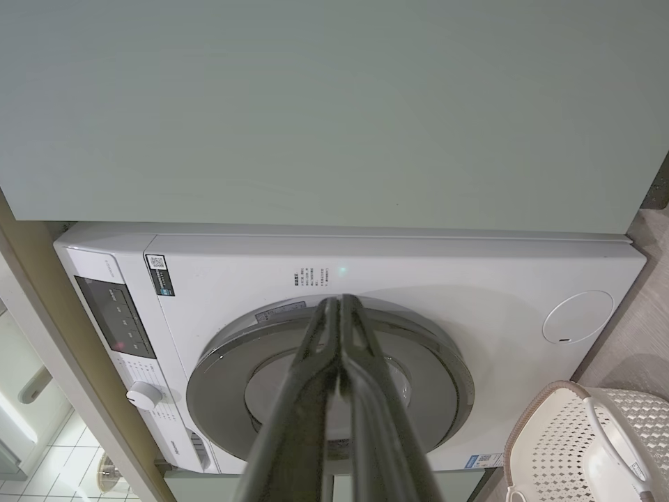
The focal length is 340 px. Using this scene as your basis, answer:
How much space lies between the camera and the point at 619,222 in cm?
43.8

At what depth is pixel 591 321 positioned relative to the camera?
1.742 ft

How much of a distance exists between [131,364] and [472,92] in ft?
2.111

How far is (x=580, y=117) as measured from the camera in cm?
36.3

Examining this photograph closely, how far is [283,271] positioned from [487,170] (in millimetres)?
275

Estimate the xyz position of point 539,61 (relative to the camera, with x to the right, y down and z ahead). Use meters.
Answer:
(0.204, -0.190, 0.332)

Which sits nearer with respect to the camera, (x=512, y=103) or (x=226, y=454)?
(x=512, y=103)

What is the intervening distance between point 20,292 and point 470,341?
647 millimetres

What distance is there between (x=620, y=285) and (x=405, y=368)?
13.46 inches

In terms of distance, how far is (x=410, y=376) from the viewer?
0.535 meters

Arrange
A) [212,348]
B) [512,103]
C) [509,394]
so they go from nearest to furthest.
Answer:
[512,103] < [212,348] < [509,394]

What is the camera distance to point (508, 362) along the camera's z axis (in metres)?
0.574

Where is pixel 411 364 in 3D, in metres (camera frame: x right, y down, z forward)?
(0.115, 0.171, 0.513)

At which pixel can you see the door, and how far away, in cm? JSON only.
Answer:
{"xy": [435, 362], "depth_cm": 50.7}

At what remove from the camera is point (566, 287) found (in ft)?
1.601

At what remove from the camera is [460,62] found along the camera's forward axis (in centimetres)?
33.1

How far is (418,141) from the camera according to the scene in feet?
1.213

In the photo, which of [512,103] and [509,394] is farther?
[509,394]
